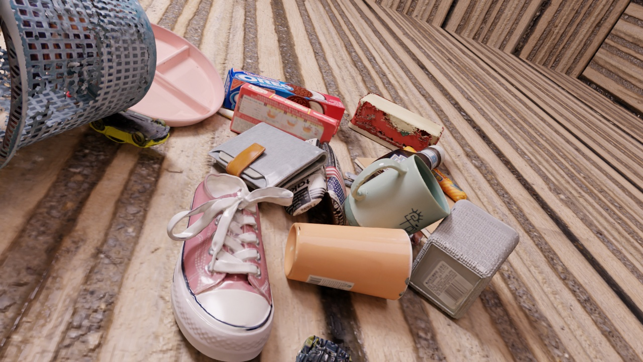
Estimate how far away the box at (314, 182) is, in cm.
63.5
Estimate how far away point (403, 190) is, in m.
0.514
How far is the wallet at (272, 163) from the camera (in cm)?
59.9
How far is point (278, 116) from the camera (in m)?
0.693
